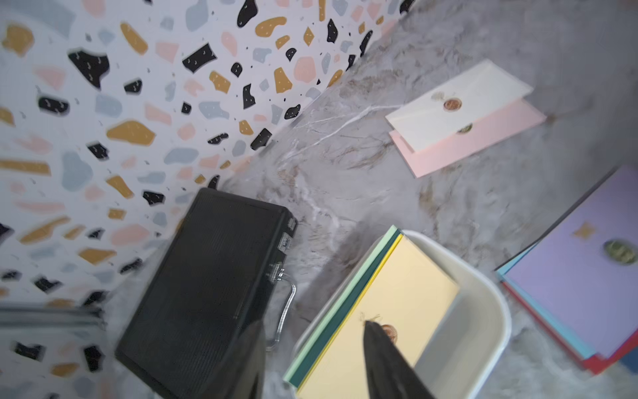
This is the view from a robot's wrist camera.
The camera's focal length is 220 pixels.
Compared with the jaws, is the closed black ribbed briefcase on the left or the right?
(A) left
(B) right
(A)
